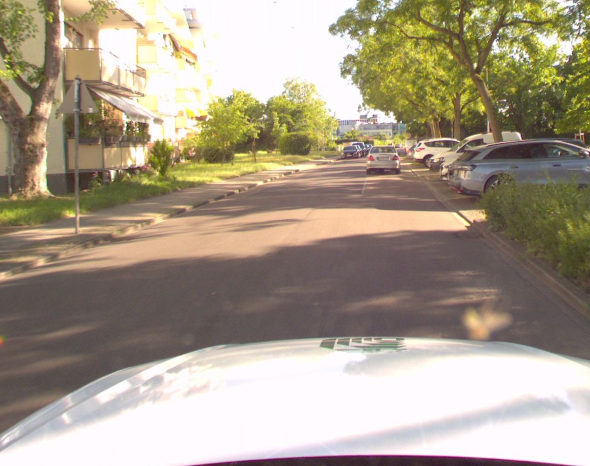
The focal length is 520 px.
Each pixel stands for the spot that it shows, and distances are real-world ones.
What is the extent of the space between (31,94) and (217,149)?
2307 cm

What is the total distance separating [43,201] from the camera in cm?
1427

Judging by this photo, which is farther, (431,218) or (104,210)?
(104,210)

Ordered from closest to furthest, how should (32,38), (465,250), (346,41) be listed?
(465,250), (32,38), (346,41)

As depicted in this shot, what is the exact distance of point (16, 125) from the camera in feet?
46.2

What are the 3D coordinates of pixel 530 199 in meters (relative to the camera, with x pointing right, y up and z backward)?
(3.70, 0.49, -7.72)

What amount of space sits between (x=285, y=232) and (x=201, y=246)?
1601 mm

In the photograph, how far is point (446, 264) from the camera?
22.5ft

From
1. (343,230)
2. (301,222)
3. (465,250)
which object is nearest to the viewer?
(465,250)

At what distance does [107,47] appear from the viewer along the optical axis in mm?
22330

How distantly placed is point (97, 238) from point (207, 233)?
203cm

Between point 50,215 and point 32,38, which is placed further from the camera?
point 32,38

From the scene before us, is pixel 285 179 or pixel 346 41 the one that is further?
pixel 285 179

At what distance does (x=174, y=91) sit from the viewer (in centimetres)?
4988

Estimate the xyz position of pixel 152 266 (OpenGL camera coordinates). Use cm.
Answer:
(-191, -40, -761)

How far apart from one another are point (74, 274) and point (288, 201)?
8.38m

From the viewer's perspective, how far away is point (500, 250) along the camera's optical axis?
7.71 m

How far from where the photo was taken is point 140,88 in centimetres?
2051

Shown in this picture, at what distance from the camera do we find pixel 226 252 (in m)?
8.09

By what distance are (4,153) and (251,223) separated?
9.68 metres

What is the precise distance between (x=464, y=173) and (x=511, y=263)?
21.0 ft

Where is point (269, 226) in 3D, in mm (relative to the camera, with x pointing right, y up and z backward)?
(-444, 158, -10585)

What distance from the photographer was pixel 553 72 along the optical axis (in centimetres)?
6104
